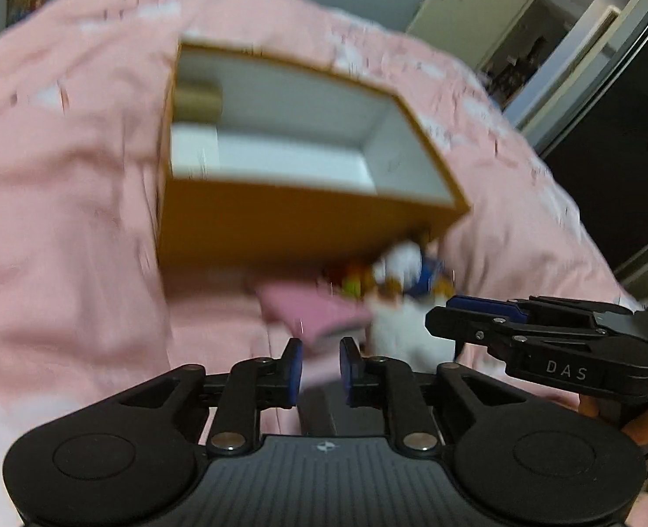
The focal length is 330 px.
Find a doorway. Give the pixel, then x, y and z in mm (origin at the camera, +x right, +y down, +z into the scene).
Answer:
(543, 41), at (3233, -3293, 3129)

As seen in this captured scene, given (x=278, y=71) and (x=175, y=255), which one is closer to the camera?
(x=175, y=255)

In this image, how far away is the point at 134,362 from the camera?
6.85 inches

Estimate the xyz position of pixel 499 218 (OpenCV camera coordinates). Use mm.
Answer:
(218, -57, 363)

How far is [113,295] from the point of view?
17.6cm

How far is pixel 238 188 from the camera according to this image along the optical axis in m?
0.195

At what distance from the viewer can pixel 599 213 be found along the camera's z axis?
4.569 ft

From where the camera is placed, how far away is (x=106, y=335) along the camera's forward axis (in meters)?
0.156

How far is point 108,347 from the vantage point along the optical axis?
0.154 meters

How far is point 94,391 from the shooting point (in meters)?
0.127

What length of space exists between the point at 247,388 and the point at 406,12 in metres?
2.412

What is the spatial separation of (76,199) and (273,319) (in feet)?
0.631

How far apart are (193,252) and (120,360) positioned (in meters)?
0.107

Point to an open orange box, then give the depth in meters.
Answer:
(280, 224), 0.243 meters

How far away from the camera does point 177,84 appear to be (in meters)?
0.295

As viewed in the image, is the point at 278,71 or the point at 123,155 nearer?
the point at 123,155

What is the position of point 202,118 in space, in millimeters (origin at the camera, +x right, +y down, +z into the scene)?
(-130, -155, 308)

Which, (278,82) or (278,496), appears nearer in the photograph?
(278,496)

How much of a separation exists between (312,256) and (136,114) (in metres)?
0.242
